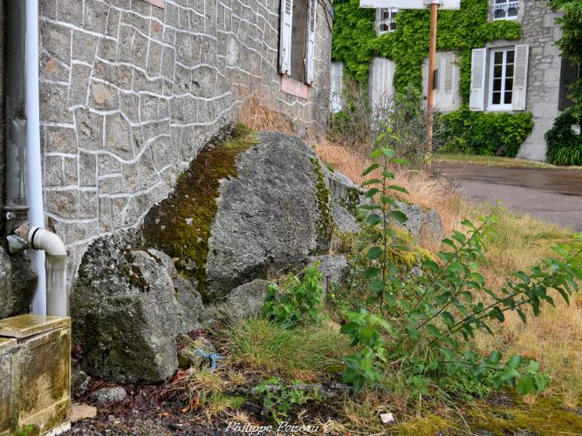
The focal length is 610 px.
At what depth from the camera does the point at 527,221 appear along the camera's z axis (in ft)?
26.4

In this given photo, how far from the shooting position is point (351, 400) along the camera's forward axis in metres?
3.19

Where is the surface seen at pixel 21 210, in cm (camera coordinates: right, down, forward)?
(-130, -4, 294)

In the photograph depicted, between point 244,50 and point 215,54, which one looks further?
point 244,50

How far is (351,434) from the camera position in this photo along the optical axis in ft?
9.68

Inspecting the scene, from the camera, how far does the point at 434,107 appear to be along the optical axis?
10.00 metres

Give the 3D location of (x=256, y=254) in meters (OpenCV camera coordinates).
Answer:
(-0.25, 0.26, 4.41)

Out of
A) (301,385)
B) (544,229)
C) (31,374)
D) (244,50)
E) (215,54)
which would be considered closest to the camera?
(31,374)

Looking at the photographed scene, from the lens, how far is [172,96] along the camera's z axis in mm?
4488

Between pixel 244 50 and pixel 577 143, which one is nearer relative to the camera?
pixel 244 50

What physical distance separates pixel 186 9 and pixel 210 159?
1159 mm

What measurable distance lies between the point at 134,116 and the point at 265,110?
2.85 metres

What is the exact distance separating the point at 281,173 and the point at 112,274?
190cm

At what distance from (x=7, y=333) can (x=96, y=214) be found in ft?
3.59

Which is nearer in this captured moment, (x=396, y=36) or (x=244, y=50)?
(x=244, y=50)

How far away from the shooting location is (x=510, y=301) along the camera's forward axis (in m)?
3.34

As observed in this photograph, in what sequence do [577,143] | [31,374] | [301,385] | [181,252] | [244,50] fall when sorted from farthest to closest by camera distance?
[577,143] > [244,50] > [181,252] > [301,385] > [31,374]

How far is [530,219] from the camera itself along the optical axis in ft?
27.0

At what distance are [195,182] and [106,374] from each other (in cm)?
176

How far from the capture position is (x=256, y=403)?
317cm

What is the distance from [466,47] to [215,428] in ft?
64.3

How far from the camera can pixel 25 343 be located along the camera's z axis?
104 inches

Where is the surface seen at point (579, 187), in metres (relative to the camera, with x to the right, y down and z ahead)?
(5.72, -0.61, 12.25)
